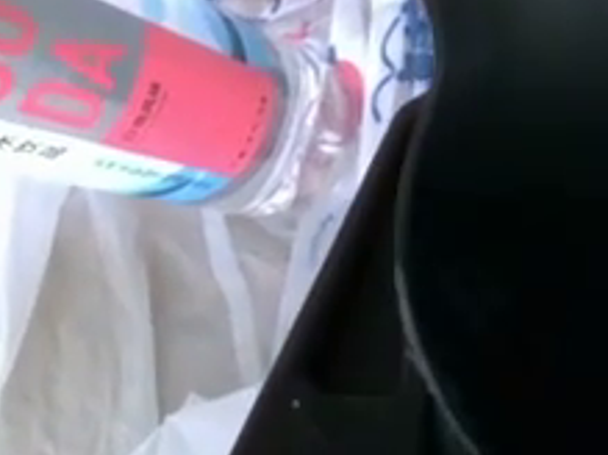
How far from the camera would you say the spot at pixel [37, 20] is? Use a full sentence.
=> Relative to the camera, the spot at pixel [37, 20] sits at a depth of 194 millimetres.
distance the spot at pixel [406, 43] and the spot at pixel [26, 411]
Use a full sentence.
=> The Euclidean distance from the spot at pixel [406, 43] to the spot at pixel [26, 411] measures 185 millimetres.
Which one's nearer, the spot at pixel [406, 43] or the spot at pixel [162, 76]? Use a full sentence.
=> Measured from the camera, the closer of the spot at pixel [406, 43] and the spot at pixel [162, 76] is the spot at pixel [162, 76].
